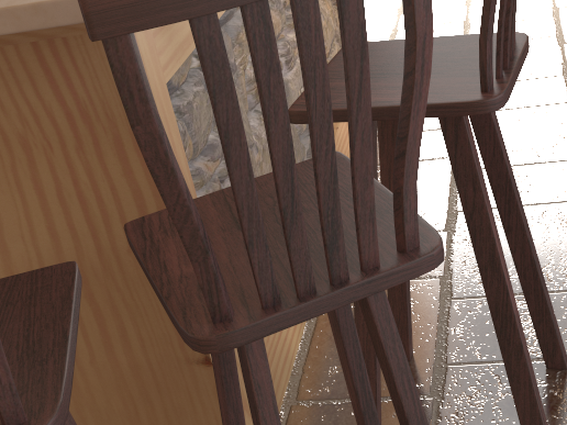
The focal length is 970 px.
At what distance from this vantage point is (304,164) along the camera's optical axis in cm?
166

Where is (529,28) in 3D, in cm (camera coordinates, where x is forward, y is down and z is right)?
(466, -89, 119)

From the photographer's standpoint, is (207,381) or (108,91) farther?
(207,381)

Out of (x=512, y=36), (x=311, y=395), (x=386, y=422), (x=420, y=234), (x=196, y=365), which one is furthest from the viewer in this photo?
(x=311, y=395)

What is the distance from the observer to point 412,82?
118 cm

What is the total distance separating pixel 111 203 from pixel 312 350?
0.97 meters

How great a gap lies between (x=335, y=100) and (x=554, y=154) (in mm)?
1734

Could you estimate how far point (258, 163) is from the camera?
2617 millimetres

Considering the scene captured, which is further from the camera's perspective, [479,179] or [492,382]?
[492,382]

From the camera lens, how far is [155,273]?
56.1 inches

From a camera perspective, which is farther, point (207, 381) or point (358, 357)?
point (207, 381)

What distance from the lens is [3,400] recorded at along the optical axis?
1.15m

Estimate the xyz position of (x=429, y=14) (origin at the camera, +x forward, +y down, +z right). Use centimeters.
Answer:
(114, -23, 17)

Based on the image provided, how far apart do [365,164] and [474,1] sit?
4260 millimetres

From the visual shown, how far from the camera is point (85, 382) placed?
6.95 ft

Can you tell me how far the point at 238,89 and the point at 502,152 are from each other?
29.2 inches

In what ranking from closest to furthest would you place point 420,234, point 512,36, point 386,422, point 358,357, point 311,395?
point 420,234 < point 358,357 < point 512,36 < point 386,422 < point 311,395

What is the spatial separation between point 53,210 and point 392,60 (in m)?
0.76

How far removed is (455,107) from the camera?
1773 mm

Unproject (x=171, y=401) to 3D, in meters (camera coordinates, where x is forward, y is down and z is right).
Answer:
(2.10, 0.40, -0.24)

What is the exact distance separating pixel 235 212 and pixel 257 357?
27cm

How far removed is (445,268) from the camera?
290cm

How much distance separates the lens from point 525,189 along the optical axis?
3.23 meters
